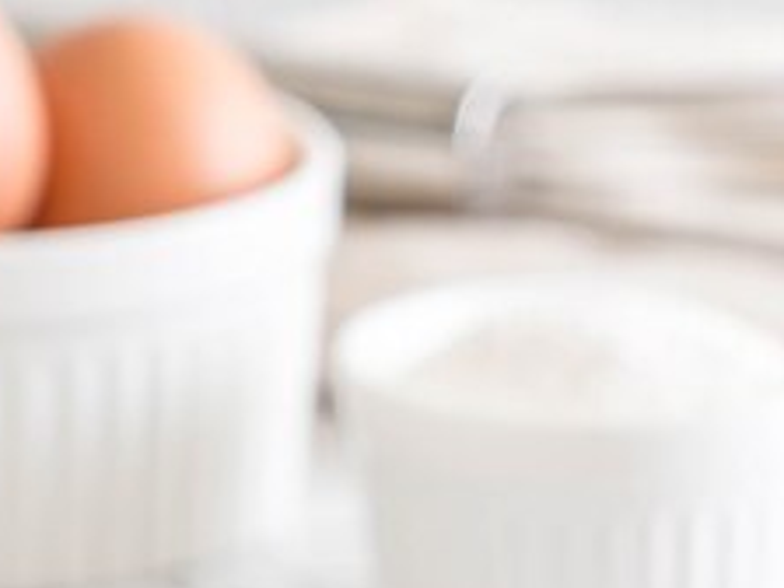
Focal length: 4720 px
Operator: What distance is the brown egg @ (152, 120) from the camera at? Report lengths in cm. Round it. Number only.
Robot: 67
